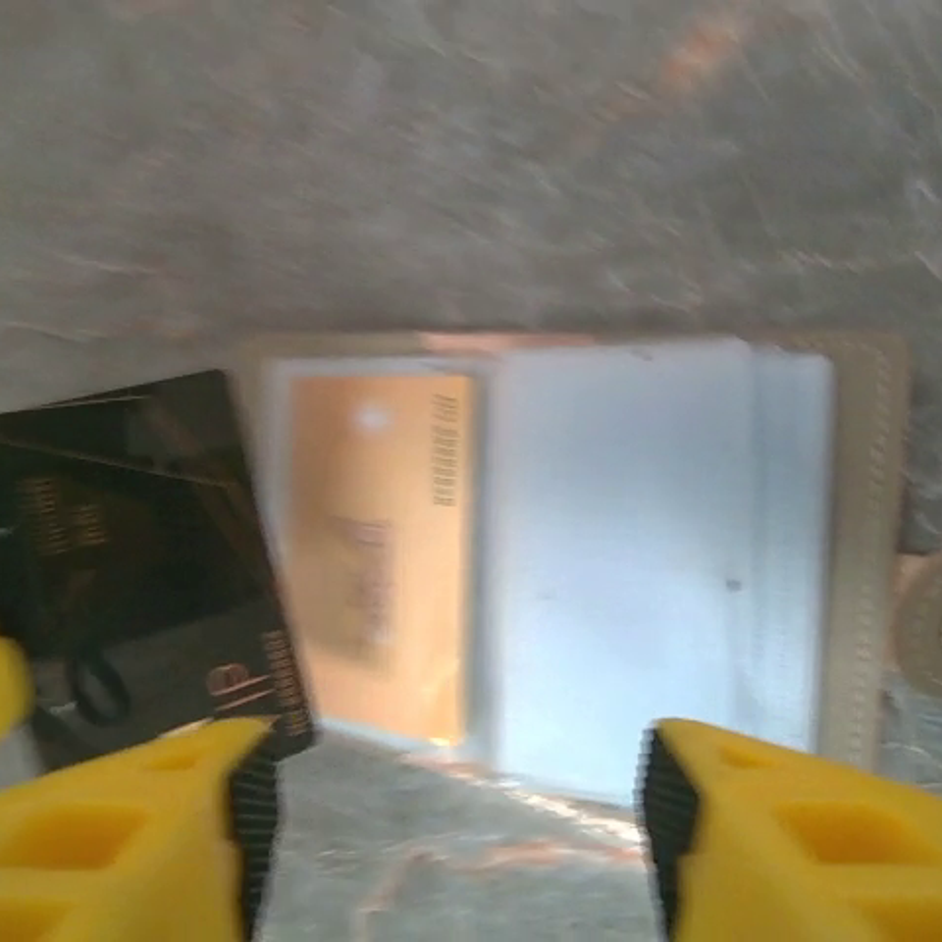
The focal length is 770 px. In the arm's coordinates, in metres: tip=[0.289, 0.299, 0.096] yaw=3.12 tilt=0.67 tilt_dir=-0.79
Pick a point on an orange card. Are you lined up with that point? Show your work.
Orange card: at (381, 560)
Going straight down, the gripper lands at: (632, 638)
Offset right in the image: about -0.061 m
Offset up in the image: about 0.012 m
Image right, in the arm's axes = (cos(yaw), sin(yaw)) = (cos(3.12), sin(3.12)) = (-1.000, 0.022)
Image up, in the arm's axes = (-sin(yaw), cos(yaw)) = (-0.022, -1.000)
Move = offset right * image right + offset up * image up = -0.061 * (-1.000, 0.022) + 0.012 * (-0.022, -1.000) = (0.061, -0.013) m
New position = tip + move = (0.289, 0.299) + (0.061, -0.013) = (0.350, 0.286) m
Distance to move = sqrt(0.061^2 + (-0.013)^2) = 0.062 m
Lined up (within 0.02 m)? 0.062 >= 0.02, so no
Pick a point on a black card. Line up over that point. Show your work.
Black card: at (126, 560)
Going straight down, the gripper lands at: (632, 638)
Offset right in the image: about -0.083 m
Offset up in the image: about 0.016 m
Image right, in the arm's axes = (cos(yaw), sin(yaw)) = (cos(3.12), sin(3.12)) = (-1.000, 0.022)
Image up, in the arm's axes = (-sin(yaw), cos(yaw)) = (-0.022, -1.000)
Move = offset right * image right + offset up * image up = -0.083 * (-1.000, 0.022) + 0.016 * (-0.022, -1.000) = (0.083, -0.018) m
New position = tip + move = (0.289, 0.299) + (0.083, -0.018) = (0.372, 0.281) m
Distance to move = sqrt(0.083^2 + (-0.018)^2) = 0.085 m
Lined up before the move (within 0.02 m)? 0.085 >= 0.02, so no
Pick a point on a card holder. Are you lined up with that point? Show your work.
Card holder: at (666, 530)
Going straight down, the gripper lands at: (632, 638)
Offset right in the image: about 0.007 m
Offset up in the image: about 0.021 m
Image right, in the arm's axes = (cos(yaw), sin(yaw)) = (cos(3.12), sin(3.12)) = (-1.000, 0.022)
Image up, in the arm's axes = (-sin(yaw), cos(yaw)) = (-0.022, -1.000)
Move = offset right * image right + offset up * image up = 0.007 * (-1.000, 0.022) + 0.021 * (-0.022, -1.000) = (-0.007, -0.021) m
New position = tip + move = (0.289, 0.299) + (-0.007, -0.021) = (0.282, 0.278) m
Distance to move = sqrt((-0.007)^2 + (-0.021)^2) = 0.022 m
Lined up (within 0.02 m)? 0.022 >= 0.02, so no
